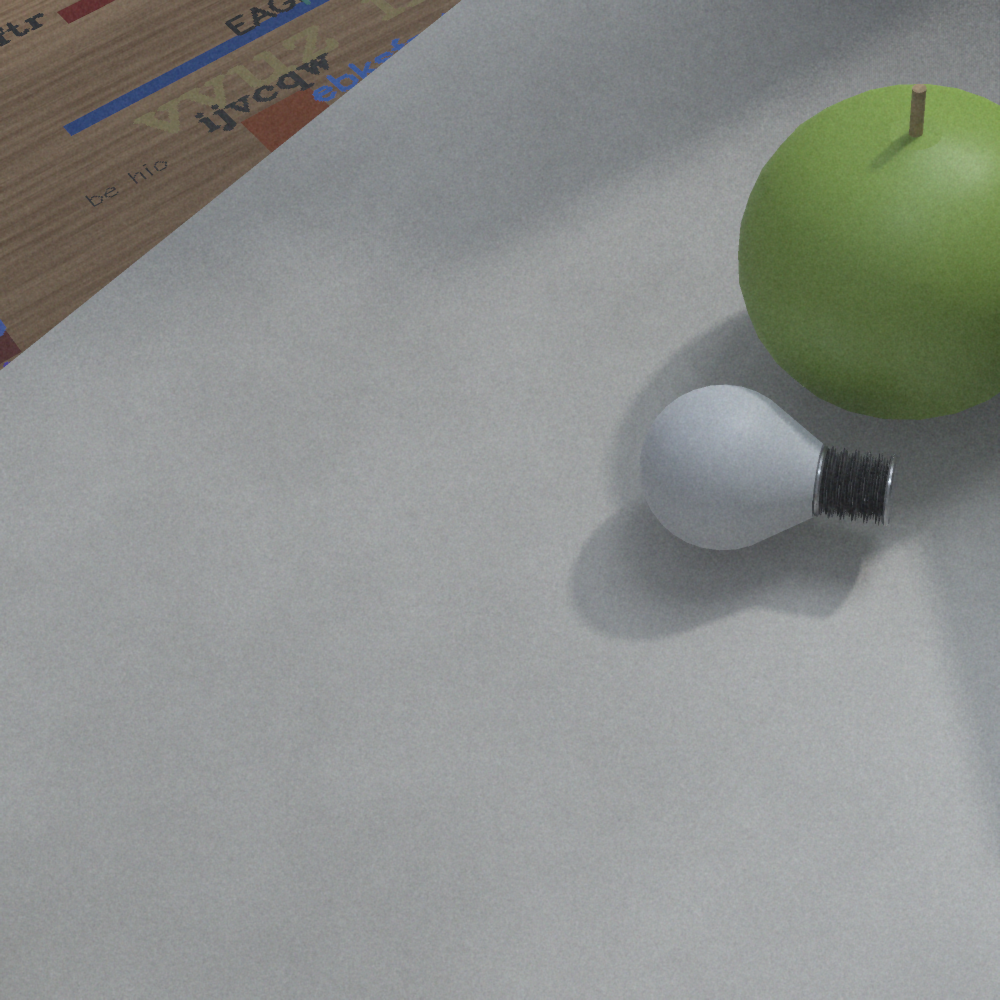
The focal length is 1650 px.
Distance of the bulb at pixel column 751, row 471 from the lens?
11.9 in
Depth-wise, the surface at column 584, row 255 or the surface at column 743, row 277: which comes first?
The surface at column 743, row 277
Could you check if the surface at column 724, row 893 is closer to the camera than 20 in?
Yes
